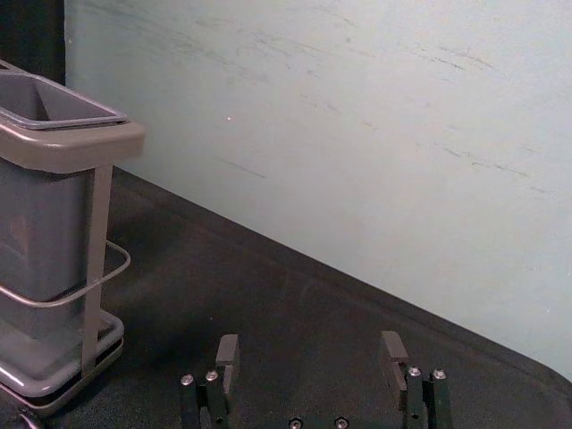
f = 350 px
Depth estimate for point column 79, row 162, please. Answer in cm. 14.1cm.
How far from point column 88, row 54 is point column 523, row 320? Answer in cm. 104.6cm.
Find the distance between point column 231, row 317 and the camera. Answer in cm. 31.0cm.
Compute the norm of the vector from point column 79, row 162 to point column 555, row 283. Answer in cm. 75.4cm.
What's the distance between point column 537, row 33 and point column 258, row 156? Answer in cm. 49.7cm.
